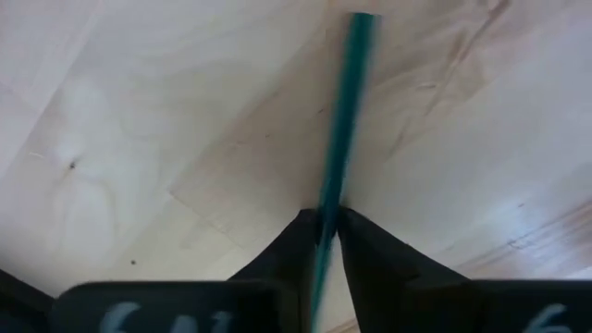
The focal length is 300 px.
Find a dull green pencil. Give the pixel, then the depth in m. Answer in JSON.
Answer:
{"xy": [347, 110], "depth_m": 0.079}

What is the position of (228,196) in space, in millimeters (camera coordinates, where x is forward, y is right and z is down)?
(94, -22, 8)

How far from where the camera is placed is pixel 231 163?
88 mm

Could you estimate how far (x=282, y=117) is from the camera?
8.1 cm

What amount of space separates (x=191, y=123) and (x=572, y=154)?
106 millimetres

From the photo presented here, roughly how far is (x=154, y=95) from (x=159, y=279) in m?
0.072

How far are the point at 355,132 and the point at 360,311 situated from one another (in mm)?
50

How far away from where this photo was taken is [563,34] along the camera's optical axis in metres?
0.070

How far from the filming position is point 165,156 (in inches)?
3.56

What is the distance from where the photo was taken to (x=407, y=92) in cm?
7.6

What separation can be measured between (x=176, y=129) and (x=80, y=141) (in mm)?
31

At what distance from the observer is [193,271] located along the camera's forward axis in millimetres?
111

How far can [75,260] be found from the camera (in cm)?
11.2

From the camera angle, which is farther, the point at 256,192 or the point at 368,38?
the point at 256,192

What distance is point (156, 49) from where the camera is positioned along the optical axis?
0.252 feet

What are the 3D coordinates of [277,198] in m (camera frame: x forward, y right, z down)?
(0.093, -0.007, 0.009)

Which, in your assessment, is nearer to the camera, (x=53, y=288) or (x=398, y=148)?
(x=398, y=148)

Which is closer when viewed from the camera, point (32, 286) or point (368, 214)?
point (368, 214)
